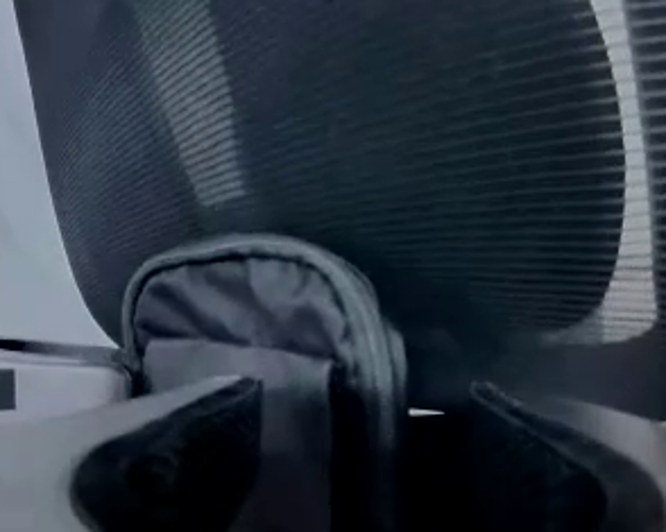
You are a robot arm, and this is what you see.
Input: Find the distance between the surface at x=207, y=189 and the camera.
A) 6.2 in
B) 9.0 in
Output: A) 6.2 in
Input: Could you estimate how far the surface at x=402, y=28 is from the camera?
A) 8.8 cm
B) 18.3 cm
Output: A) 8.8 cm
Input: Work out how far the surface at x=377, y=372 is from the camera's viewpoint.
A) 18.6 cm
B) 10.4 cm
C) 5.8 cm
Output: B) 10.4 cm
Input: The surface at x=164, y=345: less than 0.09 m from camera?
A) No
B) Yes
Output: A) No
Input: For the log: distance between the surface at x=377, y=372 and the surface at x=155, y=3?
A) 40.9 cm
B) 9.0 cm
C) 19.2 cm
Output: C) 19.2 cm
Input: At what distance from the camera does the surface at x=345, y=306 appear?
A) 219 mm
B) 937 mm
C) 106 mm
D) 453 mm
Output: C) 106 mm
